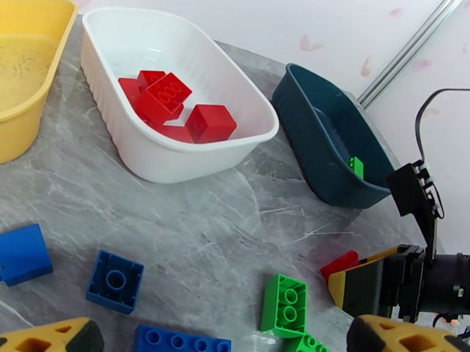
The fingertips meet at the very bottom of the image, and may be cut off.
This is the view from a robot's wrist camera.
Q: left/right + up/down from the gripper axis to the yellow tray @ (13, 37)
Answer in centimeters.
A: left by 28.1 cm, up by 15.4 cm
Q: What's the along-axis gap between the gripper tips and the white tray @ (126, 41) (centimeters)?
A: 32.6 cm
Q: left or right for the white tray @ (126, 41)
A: left
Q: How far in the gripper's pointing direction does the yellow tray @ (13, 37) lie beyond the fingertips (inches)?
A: 10.2 in
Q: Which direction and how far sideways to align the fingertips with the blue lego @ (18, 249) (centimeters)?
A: left by 13.6 cm
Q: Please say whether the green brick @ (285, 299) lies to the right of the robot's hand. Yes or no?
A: yes
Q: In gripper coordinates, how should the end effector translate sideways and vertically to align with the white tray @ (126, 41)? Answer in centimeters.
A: left by 13.3 cm, up by 11.5 cm
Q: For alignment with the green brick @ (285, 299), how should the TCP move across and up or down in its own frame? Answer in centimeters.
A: right by 4.6 cm, down by 9.1 cm
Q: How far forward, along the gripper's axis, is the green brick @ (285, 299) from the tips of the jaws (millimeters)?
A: 98 mm
